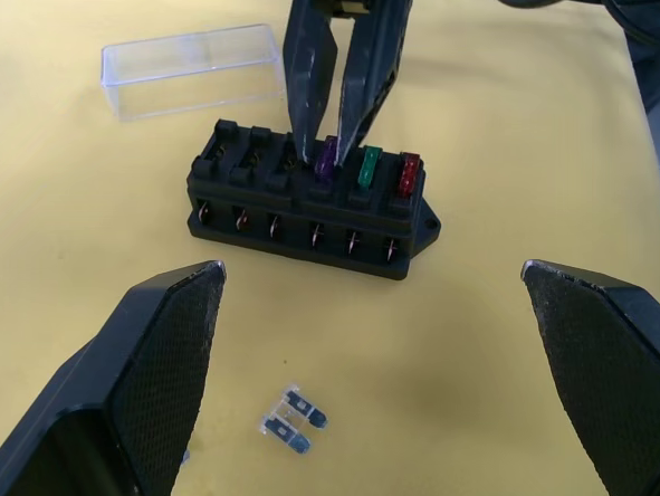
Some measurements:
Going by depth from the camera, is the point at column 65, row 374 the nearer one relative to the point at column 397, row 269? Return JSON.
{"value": true}

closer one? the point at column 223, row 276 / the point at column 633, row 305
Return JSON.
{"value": "point at column 633, row 305"}

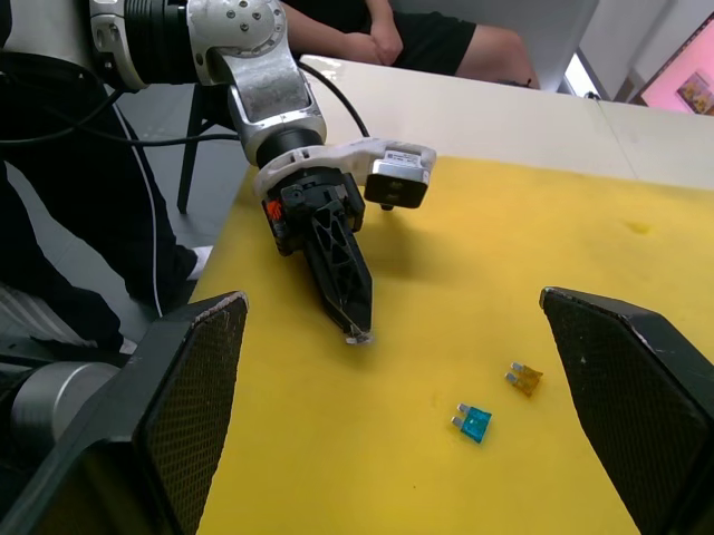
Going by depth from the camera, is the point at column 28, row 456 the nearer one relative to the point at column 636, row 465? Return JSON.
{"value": false}

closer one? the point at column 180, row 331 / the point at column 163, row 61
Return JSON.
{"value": "point at column 180, row 331"}

